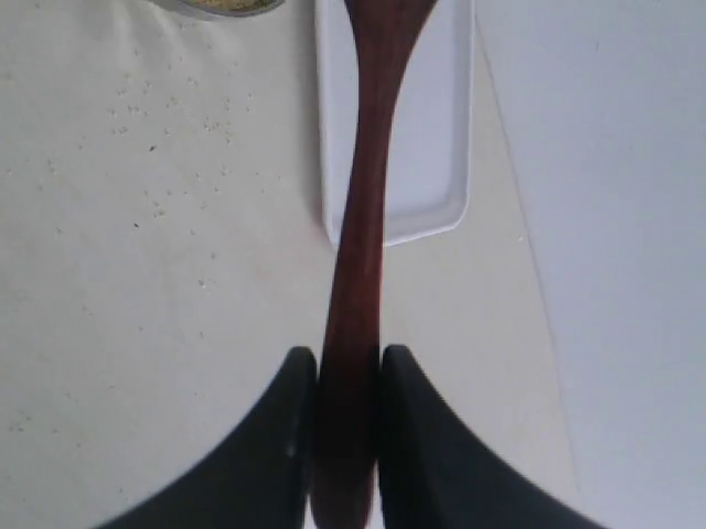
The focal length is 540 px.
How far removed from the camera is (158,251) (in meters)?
0.315

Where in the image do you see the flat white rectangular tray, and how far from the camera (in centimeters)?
(437, 110), 49.3 centimeters

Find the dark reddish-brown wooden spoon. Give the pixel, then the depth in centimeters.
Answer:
(360, 220), 11.2 centimeters

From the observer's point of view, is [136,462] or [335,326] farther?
[136,462]

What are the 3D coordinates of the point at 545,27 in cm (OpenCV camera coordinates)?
(17.3, -19.1, 48.7)

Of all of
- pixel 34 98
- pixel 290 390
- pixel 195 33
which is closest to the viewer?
pixel 290 390

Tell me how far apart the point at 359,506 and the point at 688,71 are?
461mm

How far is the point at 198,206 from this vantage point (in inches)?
13.00

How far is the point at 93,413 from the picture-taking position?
11.84 inches

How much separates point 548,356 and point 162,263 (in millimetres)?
603

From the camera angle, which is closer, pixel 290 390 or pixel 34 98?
pixel 290 390

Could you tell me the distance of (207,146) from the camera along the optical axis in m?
0.330

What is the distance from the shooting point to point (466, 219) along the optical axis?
55.4cm

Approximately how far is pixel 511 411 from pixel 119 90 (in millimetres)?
600

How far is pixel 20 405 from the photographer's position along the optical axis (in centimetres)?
27.3

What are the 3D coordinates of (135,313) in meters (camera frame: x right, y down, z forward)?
(-0.122, 0.041, 0.310)

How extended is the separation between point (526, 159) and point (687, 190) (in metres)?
0.155

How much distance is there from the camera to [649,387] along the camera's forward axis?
67.1 cm

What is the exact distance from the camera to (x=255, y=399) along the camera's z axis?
1.260ft
